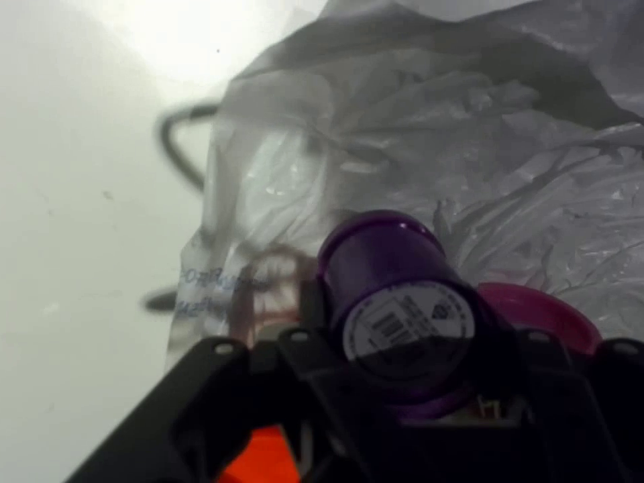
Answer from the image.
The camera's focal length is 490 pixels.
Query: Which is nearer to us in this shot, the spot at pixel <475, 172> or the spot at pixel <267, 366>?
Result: The spot at pixel <267, 366>.
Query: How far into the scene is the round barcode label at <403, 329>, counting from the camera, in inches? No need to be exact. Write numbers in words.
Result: Five inches.
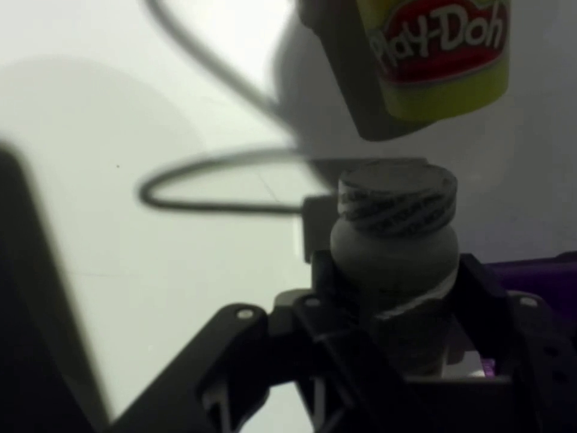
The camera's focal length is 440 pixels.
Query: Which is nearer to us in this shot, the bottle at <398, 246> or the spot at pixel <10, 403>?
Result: The bottle at <398, 246>.
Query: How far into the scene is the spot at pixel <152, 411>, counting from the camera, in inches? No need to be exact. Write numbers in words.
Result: Three inches.
